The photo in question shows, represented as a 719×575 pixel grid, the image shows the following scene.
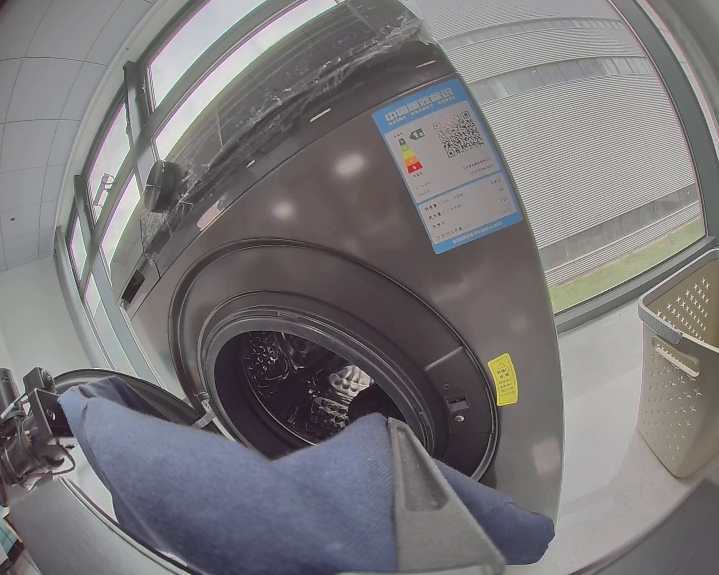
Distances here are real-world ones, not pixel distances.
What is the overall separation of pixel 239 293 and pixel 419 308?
183 millimetres

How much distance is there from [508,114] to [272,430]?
1176 millimetres

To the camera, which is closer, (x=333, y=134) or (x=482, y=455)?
(x=333, y=134)

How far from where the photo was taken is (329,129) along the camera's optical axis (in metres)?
0.154

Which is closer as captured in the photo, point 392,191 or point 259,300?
point 392,191

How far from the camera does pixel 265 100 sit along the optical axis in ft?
0.510

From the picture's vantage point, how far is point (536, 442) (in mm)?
172

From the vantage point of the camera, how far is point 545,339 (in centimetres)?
14.8

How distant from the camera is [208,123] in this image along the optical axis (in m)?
0.183

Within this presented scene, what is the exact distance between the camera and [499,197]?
136 mm

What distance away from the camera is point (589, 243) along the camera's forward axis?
0.684 meters

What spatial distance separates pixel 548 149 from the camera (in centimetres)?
64.0

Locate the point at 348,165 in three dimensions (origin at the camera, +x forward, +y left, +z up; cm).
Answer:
(15.9, 0.9, 8.8)

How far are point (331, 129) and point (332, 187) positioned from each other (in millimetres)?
44

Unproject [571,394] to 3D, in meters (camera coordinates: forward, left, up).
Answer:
(0.494, -0.638, -0.322)

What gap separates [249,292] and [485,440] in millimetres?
293

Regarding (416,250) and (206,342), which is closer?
(416,250)
